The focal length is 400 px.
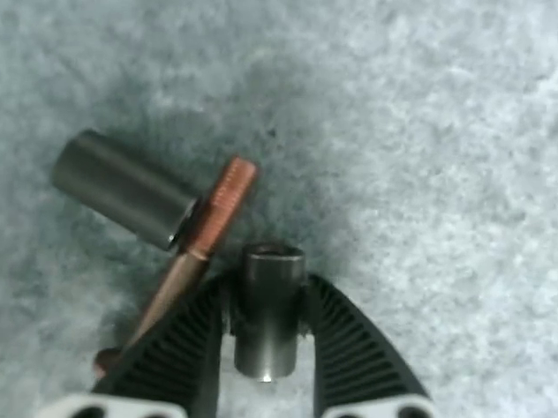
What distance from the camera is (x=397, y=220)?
122 millimetres

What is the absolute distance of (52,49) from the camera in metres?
0.11

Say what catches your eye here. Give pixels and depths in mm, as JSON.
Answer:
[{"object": "copper bolt", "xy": [203, 241], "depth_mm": 110}, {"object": "short dark sleeve", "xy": [267, 307], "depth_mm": 104}]

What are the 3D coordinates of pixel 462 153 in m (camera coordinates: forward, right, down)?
(0.122, 0.056, -0.017)

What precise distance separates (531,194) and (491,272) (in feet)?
0.09

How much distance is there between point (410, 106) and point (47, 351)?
12.8 cm

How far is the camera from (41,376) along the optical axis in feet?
0.38

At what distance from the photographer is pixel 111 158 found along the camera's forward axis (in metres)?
0.10

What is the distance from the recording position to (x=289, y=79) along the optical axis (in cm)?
11.6

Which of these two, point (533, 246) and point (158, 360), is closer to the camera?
point (158, 360)

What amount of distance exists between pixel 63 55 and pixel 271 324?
3.63 inches

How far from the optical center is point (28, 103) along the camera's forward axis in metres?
0.11

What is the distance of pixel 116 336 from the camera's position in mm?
117

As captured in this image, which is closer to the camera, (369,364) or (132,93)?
(369,364)

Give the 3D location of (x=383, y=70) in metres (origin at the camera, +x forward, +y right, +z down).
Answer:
(0.118, 0.031, -0.041)

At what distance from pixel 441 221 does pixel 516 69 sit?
52 mm

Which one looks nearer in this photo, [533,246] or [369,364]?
[369,364]

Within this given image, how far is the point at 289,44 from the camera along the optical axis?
0.379ft
